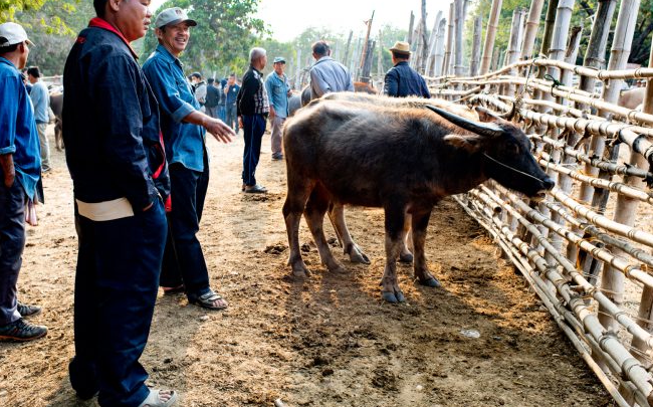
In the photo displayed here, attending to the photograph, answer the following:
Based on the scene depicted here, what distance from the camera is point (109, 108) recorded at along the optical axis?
100 inches

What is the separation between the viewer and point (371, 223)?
7447 millimetres

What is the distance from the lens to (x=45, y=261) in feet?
18.4

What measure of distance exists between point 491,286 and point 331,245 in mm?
1898

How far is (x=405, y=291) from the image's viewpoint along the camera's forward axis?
5062 millimetres

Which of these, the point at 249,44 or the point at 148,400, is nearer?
the point at 148,400

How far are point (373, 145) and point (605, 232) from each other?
2.08m

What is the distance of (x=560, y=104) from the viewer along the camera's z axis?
4730 millimetres

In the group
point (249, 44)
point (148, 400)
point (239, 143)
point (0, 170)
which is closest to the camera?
point (148, 400)

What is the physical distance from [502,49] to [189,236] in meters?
26.7

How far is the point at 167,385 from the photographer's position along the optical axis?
327 centimetres

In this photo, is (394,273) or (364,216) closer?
(394,273)

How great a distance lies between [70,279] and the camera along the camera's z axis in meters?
5.10

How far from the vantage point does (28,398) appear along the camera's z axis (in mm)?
3153

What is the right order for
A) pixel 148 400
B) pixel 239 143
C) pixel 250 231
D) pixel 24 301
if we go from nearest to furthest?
pixel 148 400 < pixel 24 301 < pixel 250 231 < pixel 239 143

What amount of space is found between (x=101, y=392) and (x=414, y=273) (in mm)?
3179

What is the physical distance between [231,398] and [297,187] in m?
2.60

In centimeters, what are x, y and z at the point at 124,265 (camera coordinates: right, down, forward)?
(-99, 30, 276)

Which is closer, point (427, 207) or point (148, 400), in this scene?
point (148, 400)

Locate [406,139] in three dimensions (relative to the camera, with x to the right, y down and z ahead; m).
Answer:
(0.70, -0.56, 4.94)

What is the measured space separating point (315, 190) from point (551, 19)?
115 inches

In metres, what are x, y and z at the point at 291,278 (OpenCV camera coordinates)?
(-0.32, 0.69, 5.21)

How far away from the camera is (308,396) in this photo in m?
3.28
